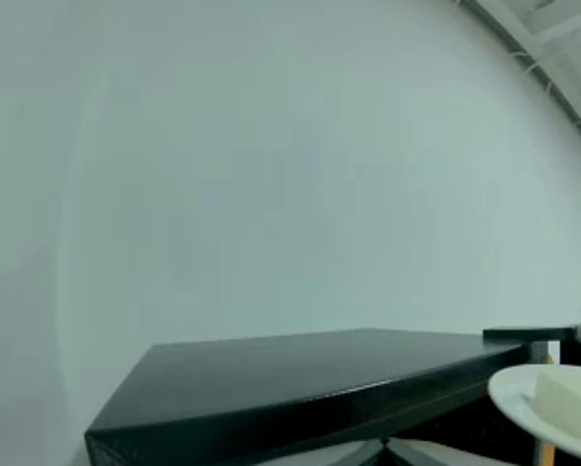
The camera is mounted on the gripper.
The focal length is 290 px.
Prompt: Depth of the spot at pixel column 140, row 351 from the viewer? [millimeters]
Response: 524mm

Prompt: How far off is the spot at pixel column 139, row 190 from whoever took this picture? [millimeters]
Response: 594mm

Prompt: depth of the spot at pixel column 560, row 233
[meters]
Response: 1.356m

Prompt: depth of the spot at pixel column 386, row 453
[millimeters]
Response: 77mm

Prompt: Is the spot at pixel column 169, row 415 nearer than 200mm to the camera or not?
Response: yes

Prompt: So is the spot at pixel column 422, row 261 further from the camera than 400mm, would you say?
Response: yes

